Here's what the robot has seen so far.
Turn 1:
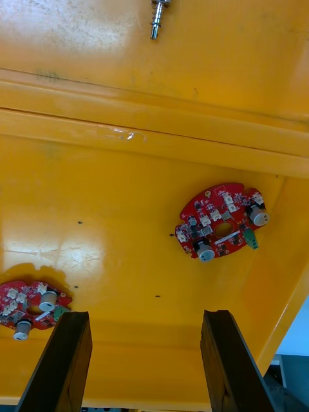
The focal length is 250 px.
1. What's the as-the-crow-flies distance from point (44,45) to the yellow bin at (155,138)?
12.0 cm
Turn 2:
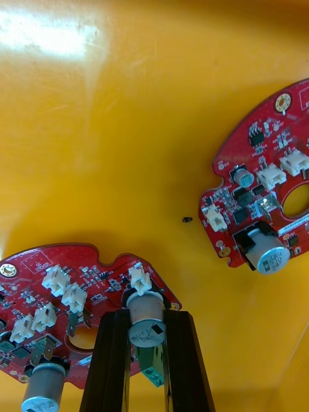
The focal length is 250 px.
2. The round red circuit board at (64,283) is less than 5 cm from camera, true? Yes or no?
no
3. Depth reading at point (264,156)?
10.0 cm
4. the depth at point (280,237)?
12.7 cm
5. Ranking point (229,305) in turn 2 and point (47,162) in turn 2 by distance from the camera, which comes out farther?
point (229,305) in turn 2
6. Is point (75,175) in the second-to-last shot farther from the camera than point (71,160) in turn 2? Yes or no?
yes
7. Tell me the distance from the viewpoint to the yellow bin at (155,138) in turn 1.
16.0 cm
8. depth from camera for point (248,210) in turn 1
24.2 cm
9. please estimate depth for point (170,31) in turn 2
9.2 cm
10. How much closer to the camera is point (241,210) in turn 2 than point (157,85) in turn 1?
9.6 cm
